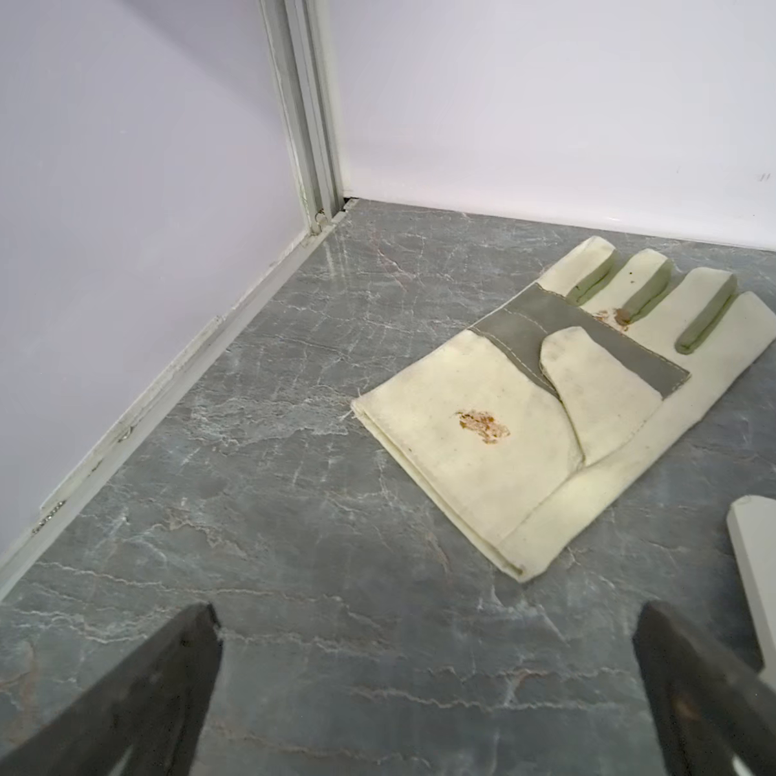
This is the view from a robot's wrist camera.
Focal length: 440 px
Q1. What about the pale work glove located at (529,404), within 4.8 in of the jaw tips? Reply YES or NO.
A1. NO

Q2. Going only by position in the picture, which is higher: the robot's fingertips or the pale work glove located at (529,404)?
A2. the pale work glove located at (529,404)

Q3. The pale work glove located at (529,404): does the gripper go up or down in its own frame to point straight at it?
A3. down

